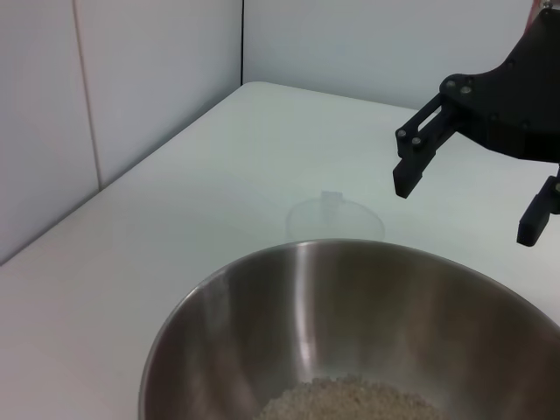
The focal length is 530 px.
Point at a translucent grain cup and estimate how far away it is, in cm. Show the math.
Location: (336, 218)
Edge pixels: (287, 216), (376, 215)
Span in pixels = √((376 − 287)² + (216 − 215)²) = 89 px
Real span ≈ 8.9 cm
Depth = focal length × real span / span in pixels = 530 × 8.9 / 89 = 53.0 cm
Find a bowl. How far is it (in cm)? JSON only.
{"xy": [351, 297], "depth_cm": 35.0}
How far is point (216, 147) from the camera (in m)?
0.631
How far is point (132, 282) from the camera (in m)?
0.430
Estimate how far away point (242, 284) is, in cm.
31.7
